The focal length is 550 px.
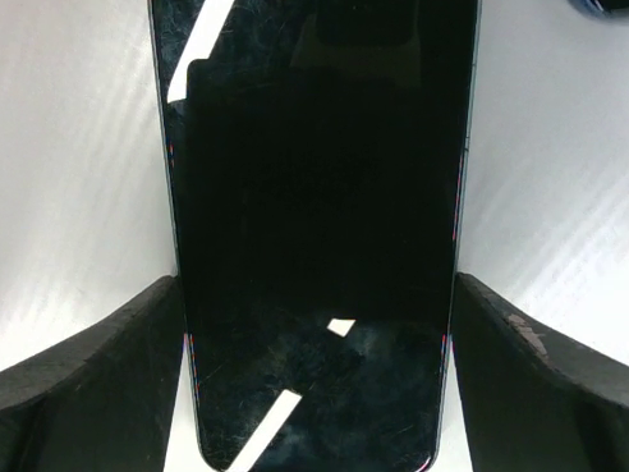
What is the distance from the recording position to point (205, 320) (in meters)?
0.147

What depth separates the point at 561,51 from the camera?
0.414 feet

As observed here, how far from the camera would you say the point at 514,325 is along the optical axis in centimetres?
10.5

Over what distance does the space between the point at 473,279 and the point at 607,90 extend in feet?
0.183

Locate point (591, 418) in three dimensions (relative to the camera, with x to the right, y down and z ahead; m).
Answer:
(0.035, 0.023, 0.070)

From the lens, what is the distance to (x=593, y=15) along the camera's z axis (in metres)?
0.123

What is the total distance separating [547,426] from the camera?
84mm

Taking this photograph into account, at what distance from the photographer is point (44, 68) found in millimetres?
130

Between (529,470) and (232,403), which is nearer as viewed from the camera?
(529,470)

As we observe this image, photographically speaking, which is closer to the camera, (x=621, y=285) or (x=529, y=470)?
(x=529, y=470)

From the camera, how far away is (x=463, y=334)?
0.133 metres

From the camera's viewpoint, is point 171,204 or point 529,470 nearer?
point 529,470

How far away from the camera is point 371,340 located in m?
0.147

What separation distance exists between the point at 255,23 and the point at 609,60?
83mm

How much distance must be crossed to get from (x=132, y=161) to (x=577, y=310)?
0.415 ft

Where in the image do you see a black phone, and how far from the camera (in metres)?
(317,143), 0.129 metres

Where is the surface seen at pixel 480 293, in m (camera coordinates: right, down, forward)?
(0.038, 0.013, 0.126)

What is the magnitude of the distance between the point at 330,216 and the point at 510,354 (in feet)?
0.179
